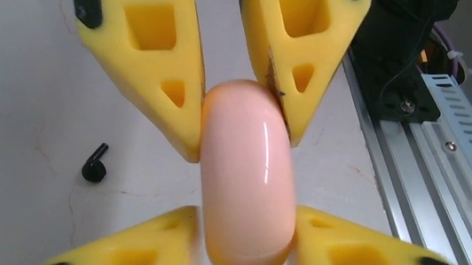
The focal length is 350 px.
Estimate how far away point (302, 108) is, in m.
0.08
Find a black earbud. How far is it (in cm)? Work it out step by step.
Pixel: (94, 163)
Edges: (92, 183), (96, 149)
Size in pixels = sqrt((96 - 92)**2 + (183 - 149)**2) = 34 px
True size ~ 2.6 cm
Distance from the camera = focal length * true size / size in pixels = 350 * 2.6 / 34 = 26.8 cm
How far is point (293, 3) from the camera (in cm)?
8.1
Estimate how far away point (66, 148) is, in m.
0.26
